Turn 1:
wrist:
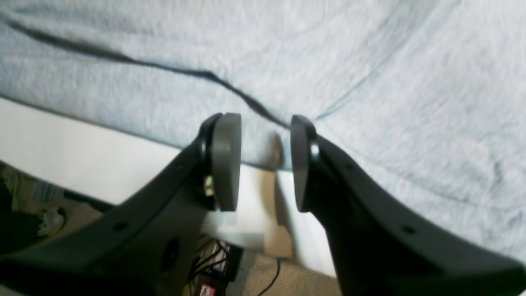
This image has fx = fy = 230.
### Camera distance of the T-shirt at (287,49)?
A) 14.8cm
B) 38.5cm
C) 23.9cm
A

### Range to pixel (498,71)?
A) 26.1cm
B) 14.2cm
B

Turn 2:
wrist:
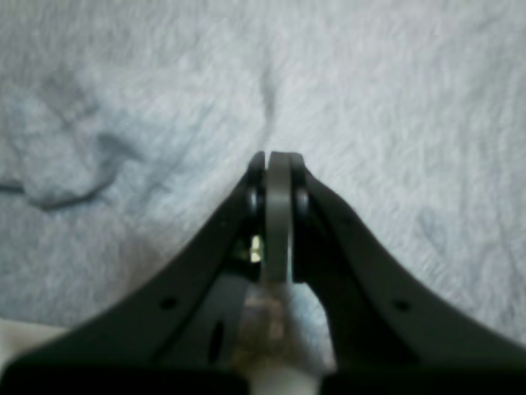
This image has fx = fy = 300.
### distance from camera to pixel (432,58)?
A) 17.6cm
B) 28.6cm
A

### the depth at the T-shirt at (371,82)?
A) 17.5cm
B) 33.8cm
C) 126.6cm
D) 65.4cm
A

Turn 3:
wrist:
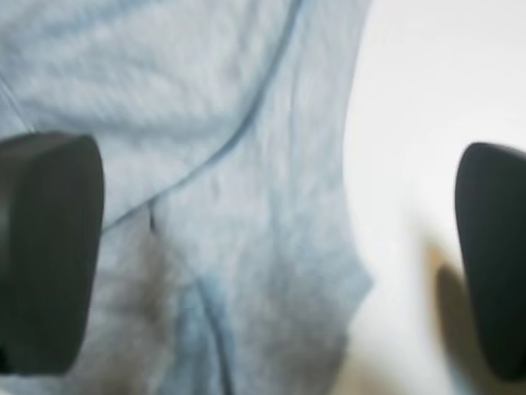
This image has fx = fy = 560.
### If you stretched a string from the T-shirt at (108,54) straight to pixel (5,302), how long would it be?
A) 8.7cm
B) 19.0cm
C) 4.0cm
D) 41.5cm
B

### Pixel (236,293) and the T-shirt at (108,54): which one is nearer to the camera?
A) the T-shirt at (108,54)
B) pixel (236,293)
B

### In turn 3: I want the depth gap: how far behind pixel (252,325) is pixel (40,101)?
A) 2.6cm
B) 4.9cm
B

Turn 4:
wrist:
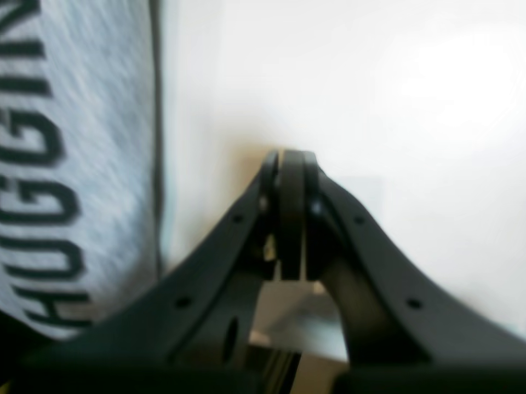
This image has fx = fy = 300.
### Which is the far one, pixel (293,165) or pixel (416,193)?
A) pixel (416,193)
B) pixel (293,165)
A

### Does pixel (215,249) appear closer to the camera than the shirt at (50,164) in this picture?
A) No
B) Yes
B

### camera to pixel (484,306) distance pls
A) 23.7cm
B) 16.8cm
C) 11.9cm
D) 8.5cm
C

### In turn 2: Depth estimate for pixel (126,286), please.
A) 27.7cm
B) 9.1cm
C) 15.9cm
C

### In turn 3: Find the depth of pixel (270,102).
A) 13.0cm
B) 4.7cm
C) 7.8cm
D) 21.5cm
D

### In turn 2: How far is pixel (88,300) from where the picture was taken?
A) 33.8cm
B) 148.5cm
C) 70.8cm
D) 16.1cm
D

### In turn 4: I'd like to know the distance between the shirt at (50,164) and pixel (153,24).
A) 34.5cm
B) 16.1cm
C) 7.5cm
C

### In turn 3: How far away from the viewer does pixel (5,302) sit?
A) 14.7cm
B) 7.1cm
B

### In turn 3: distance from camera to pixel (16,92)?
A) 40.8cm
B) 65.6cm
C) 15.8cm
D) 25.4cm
D

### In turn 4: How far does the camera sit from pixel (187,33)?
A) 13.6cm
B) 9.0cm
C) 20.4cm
A

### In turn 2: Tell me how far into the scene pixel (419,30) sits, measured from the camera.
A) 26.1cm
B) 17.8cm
B

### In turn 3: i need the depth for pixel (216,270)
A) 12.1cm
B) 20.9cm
B

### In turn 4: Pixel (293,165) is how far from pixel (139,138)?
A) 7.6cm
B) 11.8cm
A

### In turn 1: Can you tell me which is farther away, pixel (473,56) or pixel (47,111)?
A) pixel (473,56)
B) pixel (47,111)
B

